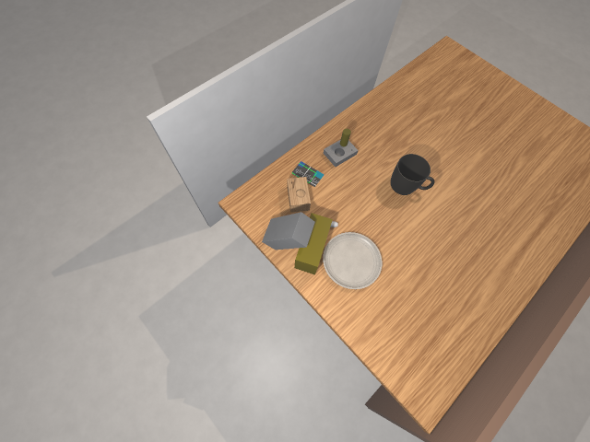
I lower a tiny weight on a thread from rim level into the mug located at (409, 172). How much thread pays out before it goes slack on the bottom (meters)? 0.089
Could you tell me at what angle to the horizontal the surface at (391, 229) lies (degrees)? 0
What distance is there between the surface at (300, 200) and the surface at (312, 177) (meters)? 0.118
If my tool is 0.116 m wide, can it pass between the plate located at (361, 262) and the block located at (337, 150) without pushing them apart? yes
